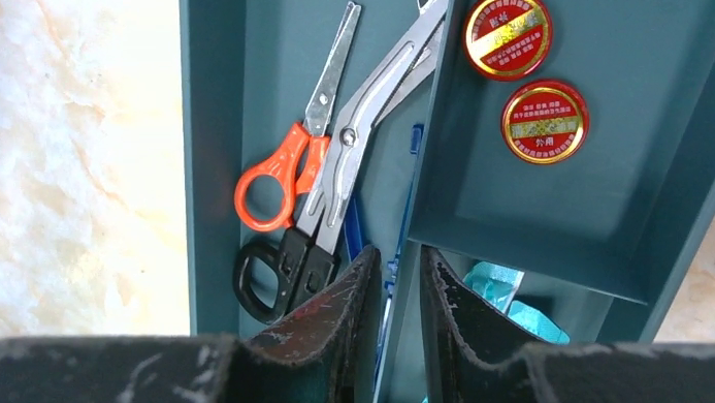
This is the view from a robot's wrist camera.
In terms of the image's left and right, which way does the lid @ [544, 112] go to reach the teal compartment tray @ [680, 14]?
Right

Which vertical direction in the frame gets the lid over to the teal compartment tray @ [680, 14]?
Up

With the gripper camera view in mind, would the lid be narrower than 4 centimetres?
Yep

